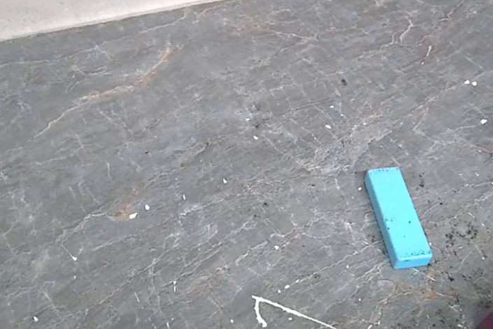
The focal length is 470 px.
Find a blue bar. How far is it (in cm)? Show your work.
Position in the image: (395, 212)
Endpoints: (381, 168), (414, 266)
Span in the image = sqrt((414 - 381)^2 + (266 - 168)^2) = 103 px
Physical span ≈ 8.7 cm
Depth = focal length * physical span / span in the image = 470 * 8.7 / 103 = 39.7 cm
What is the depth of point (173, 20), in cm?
54.0
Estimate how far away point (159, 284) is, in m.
0.367
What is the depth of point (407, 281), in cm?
36.5
